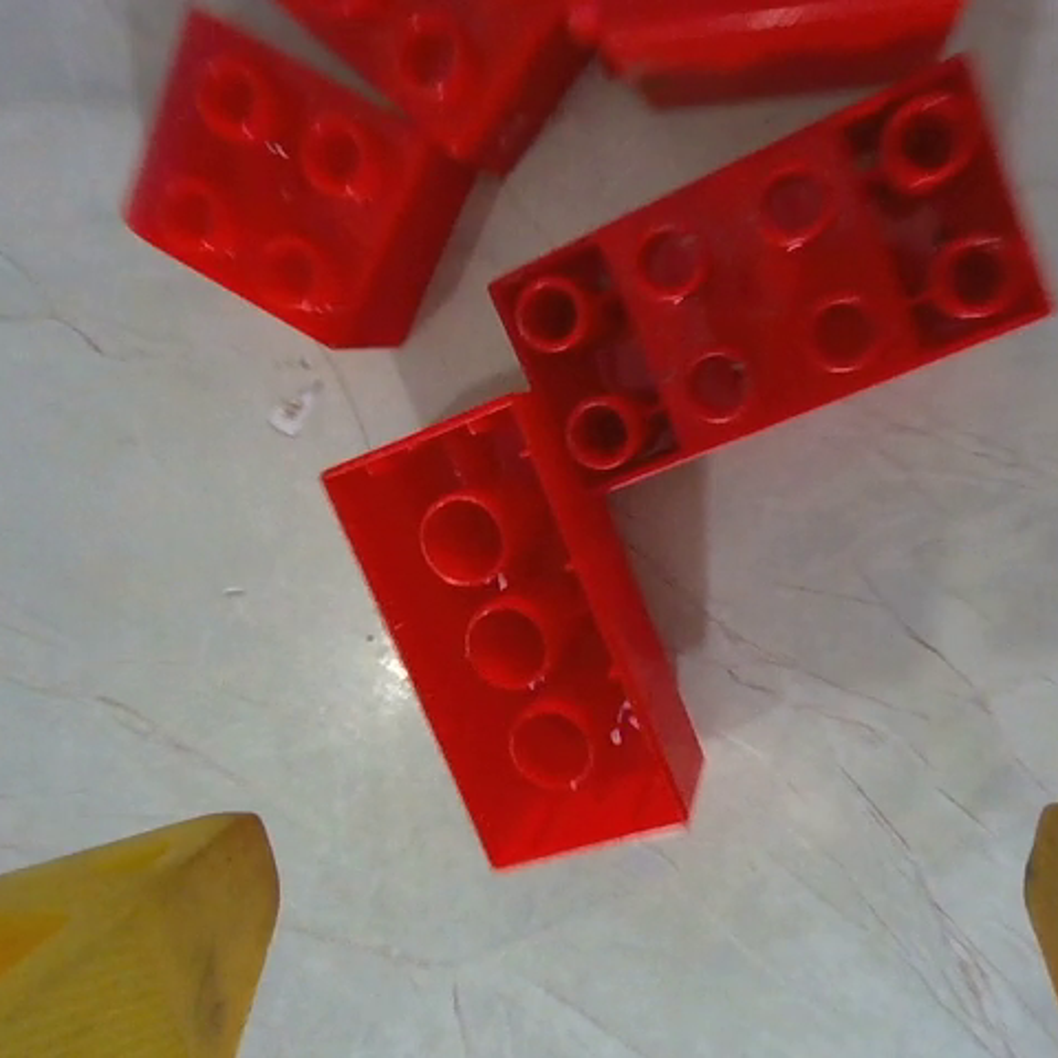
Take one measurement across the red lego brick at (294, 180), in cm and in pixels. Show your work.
True size ≈ 3.1 cm
Edges: (235, 292), (345, 88)
Size in pixels = sqrt((345 - 235)^2 + (292 - 88)^2) = 232 px
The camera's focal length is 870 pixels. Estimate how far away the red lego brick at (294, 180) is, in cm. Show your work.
Depth = focal length * true size / size in pixels = 870 * 3.1 / 232 = 11.6 cm
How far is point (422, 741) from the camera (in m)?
0.153
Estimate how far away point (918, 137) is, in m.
0.099
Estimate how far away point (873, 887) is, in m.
0.142
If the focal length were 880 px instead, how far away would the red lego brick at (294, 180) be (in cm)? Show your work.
Depth = focal length * true size / size in pixels = 880 * 3.1 / 232 = 11.8 cm
